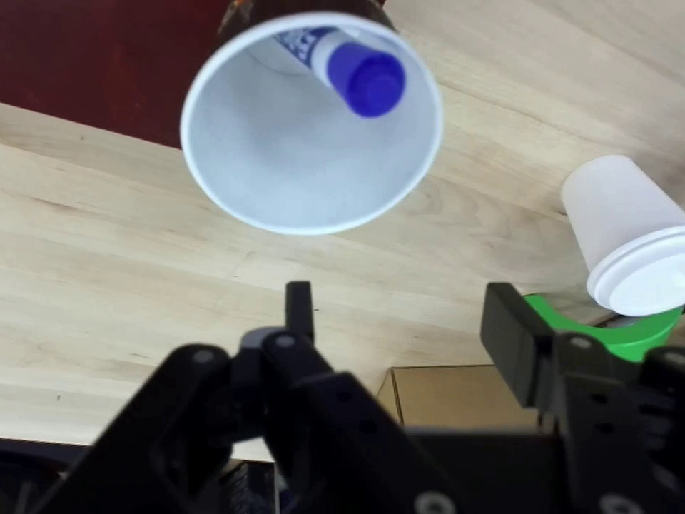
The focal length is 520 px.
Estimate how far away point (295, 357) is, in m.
0.12
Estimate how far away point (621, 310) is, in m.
0.37
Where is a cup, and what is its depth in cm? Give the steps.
Location: (655, 255)
Opposite edges: (589, 293), (669, 197)
Apparent size = √((669 - 589)² + (293 - 197)²) = 125 px
Actual size ≈ 8.5 cm
Depth = focal length · actual size / apparent size = 520 · 8.5 / 125 = 35.4 cm
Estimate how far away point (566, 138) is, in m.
0.38
